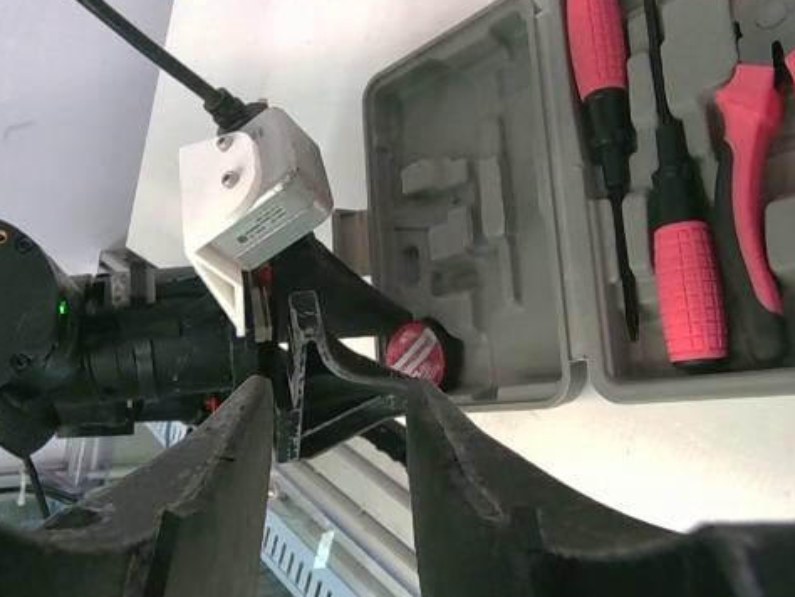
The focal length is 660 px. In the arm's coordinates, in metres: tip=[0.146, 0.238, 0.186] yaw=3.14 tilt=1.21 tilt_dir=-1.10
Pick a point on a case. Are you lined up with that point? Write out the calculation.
Case: at (492, 222)
Spot straight below the gripper: (651, 382)
Error right in the picture ≈ -0.083 m
Error up in the picture ≈ 0.079 m
Picture right, in the arm's axes = (cos(yaw), sin(yaw)) = (cos(3.14), sin(3.14)) = (-1.000, 0.002)
Picture up, in the arm's axes = (-sin(yaw), cos(yaw)) = (-0.002, -1.000)
Move = error right × picture right + error up × picture up = -0.083 × (-1.000, 0.002) + 0.079 × (-0.002, -1.000) = (0.083, -0.079) m
Target = tip + move = (0.146, 0.238) + (0.083, -0.079) = (0.229, 0.159) m
Length of the move = √(0.083² + (-0.079)²) = 0.115 m
Lined up (within 0.02 m)? 0.115 ≥ 0.02, so no
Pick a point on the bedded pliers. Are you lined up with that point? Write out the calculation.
Bedded pliers: at (785, 52)
Spot straight below the gripper: (651, 382)
Error right in the picture ≈ 0.049 m
Error up in the picture ≈ 0.117 m
Picture right, in the arm's axes = (cos(yaw), sin(yaw)) = (cos(3.14), sin(3.14)) = (-1.000, 0.002)
Picture up, in the arm's axes = (-sin(yaw), cos(yaw)) = (-0.002, -1.000)
Move = error right × picture right + error up × picture up = 0.049 × (-1.000, 0.002) + 0.117 × (-0.002, -1.000) = (-0.049, -0.117) m
Target = tip + move = (0.146, 0.238) + (-0.049, -0.117) = (0.097, 0.121) m
Length of the move = √((-0.049)² + (-0.117)²) = 0.127 m
Lined up (within 0.02 m)? 0.127 ≥ 0.02, so no
